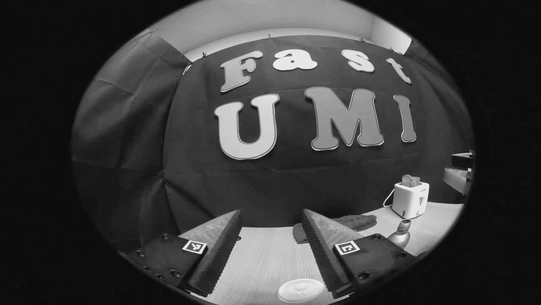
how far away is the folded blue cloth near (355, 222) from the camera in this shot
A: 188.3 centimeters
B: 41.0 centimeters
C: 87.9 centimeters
B
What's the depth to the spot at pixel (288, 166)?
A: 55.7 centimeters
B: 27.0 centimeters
A
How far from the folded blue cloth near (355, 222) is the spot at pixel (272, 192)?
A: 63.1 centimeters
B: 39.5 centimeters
B
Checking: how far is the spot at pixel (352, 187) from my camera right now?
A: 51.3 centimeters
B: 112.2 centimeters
A
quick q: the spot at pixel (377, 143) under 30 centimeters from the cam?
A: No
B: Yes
A
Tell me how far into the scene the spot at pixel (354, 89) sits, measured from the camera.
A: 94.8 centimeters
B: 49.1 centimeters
B
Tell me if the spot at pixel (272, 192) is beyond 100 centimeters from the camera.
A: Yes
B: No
B
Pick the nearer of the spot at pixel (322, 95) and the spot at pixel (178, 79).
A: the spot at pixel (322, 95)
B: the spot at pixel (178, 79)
A
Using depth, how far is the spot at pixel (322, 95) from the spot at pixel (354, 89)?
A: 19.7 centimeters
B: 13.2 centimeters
A
